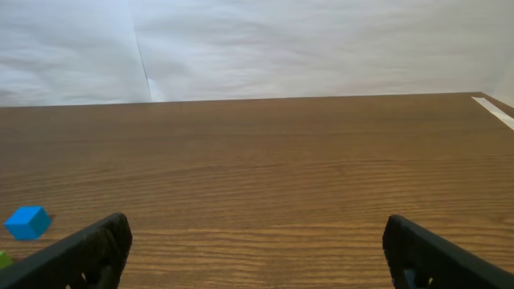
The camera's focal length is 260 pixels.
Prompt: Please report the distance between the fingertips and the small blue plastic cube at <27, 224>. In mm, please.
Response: 332 mm

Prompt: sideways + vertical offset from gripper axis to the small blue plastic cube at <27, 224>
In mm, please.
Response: left 263 mm, then down 145 mm

